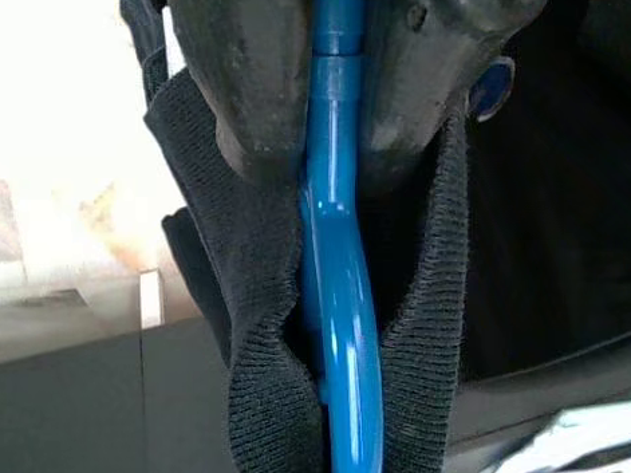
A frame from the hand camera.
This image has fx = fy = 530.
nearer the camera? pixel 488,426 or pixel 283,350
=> Pixel 283,350.
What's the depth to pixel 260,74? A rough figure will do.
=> 63 mm.
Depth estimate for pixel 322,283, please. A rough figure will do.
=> 78 mm.
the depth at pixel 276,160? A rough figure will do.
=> 78 mm.
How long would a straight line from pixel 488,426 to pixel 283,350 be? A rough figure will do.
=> 790 mm.
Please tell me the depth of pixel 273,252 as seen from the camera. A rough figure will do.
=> 84 mm.
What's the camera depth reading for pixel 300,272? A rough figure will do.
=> 82 mm.
